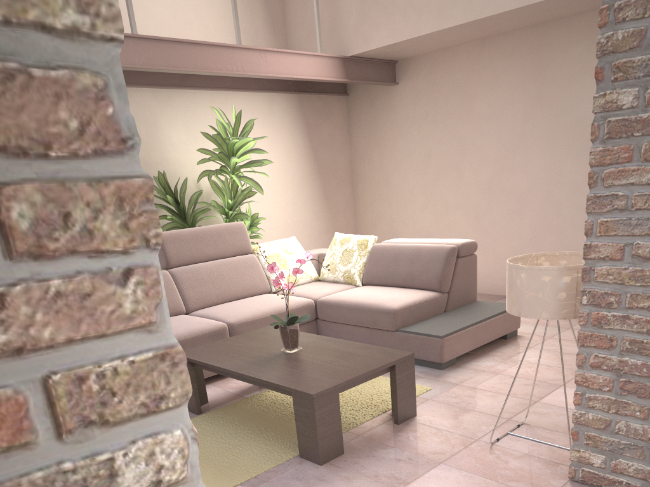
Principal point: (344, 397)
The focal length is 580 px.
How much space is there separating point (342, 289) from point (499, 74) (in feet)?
7.98

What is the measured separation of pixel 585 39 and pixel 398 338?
2.88m

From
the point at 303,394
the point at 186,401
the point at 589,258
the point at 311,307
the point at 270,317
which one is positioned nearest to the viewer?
the point at 186,401

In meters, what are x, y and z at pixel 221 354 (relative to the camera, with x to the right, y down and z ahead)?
(-0.68, -0.24, 3.20)

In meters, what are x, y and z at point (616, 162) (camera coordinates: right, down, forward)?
(0.87, -0.75, 1.84)

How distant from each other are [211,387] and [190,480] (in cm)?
328

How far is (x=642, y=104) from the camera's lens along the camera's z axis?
1748 mm

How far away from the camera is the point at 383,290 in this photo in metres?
4.29

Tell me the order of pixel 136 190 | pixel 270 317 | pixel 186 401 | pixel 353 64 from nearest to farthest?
pixel 136 190
pixel 186 401
pixel 270 317
pixel 353 64

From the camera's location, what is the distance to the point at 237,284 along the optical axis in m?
4.45

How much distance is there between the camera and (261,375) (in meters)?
2.79

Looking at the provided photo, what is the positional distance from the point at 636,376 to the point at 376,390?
1655 mm

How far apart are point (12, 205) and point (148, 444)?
0.73ft

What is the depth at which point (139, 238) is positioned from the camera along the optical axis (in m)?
0.49

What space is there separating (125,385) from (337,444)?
85.7 inches

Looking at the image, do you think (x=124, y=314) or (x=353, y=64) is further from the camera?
(x=353, y=64)

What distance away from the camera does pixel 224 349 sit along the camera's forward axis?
331cm

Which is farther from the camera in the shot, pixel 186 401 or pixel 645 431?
pixel 645 431

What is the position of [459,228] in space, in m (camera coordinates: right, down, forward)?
(1.16, -1.69, 5.77)

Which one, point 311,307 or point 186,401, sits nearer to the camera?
point 186,401

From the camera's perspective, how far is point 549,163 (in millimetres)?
4952

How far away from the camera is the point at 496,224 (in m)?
5.48

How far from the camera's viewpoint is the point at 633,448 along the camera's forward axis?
2.10 metres
